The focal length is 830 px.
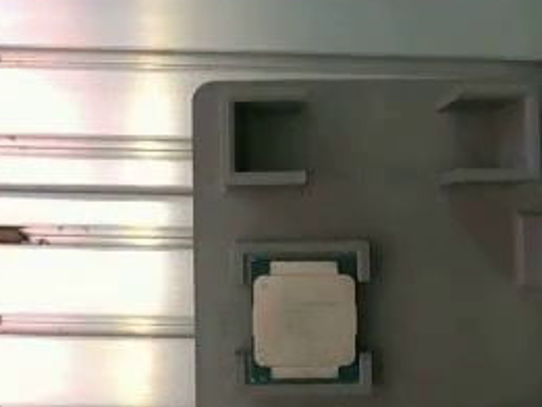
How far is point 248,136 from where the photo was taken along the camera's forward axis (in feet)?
1.168

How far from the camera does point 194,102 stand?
14.11 inches

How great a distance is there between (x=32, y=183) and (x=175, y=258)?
71 millimetres

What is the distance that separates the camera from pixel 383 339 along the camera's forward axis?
1.174 feet

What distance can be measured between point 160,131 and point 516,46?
6.40 inches

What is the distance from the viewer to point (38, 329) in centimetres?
36.3

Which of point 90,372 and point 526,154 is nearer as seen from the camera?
point 526,154

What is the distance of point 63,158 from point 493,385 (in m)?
0.212

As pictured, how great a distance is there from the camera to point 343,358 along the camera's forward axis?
0.343m

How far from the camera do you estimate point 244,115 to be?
34.8 cm

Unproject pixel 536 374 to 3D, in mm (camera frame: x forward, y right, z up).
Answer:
(359, 116, -75)

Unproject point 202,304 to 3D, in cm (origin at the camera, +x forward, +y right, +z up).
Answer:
(35.6, -2.9, -4.3)

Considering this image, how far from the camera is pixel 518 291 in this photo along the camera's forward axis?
0.359m

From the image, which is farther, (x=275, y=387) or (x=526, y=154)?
(x=275, y=387)

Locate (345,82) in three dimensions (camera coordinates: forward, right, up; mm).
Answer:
(358, 33, 53)

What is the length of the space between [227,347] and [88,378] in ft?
0.208

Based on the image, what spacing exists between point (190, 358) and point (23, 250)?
0.284 feet

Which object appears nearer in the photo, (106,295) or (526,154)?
(526,154)

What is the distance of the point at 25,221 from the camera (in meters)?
0.363

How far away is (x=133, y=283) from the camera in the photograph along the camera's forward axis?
1.189 ft

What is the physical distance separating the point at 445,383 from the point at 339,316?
5.9 centimetres
